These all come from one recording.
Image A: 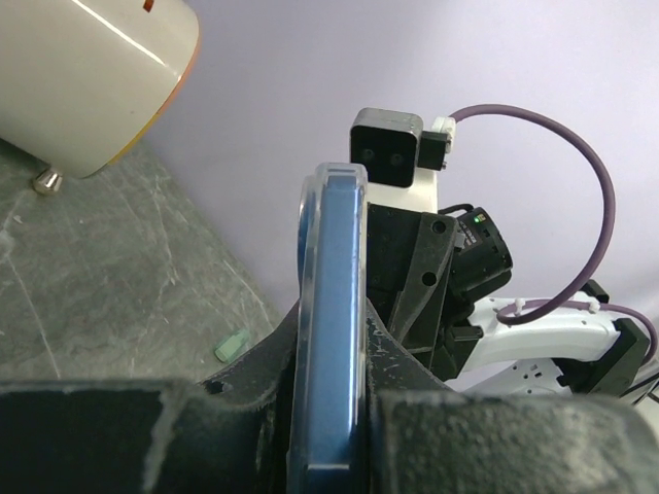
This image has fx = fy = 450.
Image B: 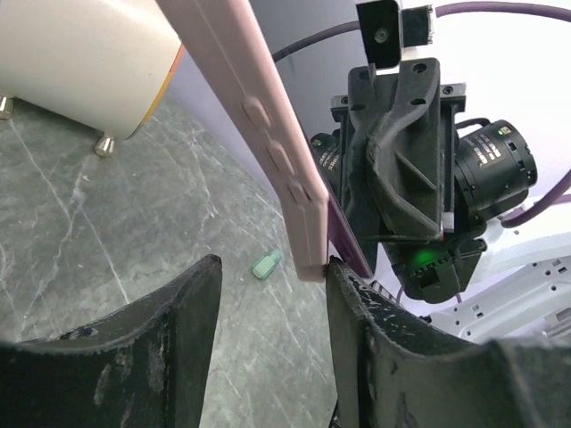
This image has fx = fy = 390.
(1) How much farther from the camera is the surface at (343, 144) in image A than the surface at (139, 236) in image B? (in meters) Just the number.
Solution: 0.29
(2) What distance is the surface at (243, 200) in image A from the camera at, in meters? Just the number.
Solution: 0.84
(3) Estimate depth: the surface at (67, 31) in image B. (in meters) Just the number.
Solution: 0.40
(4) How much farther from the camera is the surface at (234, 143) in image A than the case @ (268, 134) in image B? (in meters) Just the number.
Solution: 0.74
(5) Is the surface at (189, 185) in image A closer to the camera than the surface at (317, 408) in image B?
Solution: nope
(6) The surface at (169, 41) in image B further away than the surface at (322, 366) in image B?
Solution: nope
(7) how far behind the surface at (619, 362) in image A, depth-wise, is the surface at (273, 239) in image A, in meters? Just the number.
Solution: 0.41
